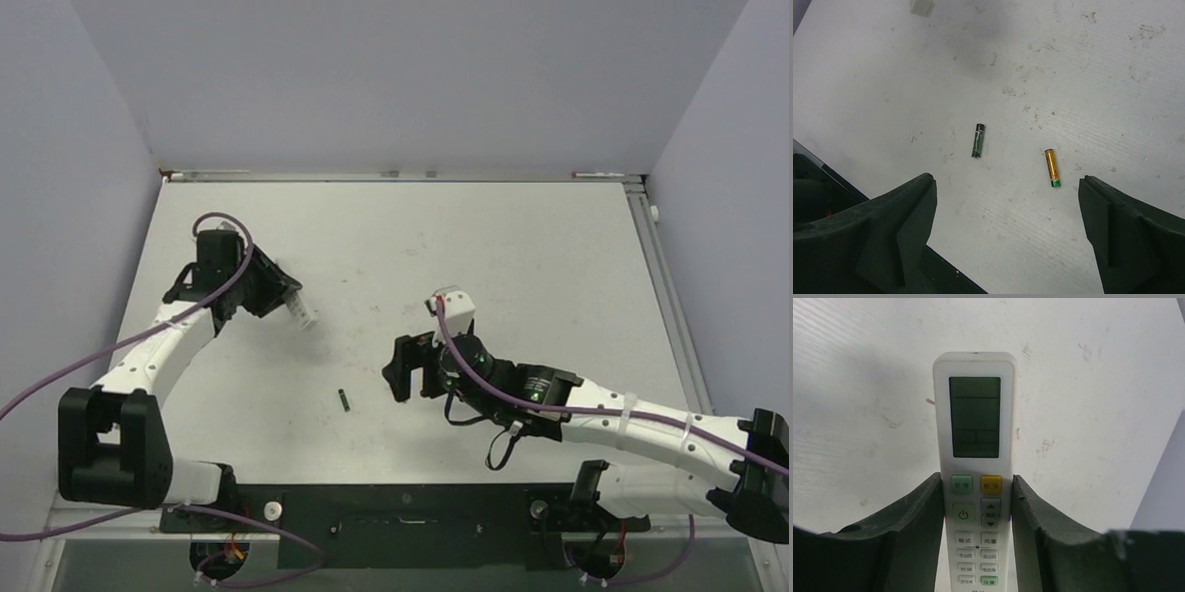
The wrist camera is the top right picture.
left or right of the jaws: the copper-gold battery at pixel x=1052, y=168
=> Horizontally, the copper-gold battery at pixel x=1052, y=168 is offset from the gripper to the right.
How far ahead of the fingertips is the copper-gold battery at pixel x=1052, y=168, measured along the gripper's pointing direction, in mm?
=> Projected onto the approach axis, the distance from the fingertips to the copper-gold battery at pixel x=1052, y=168 comes to 92 mm.
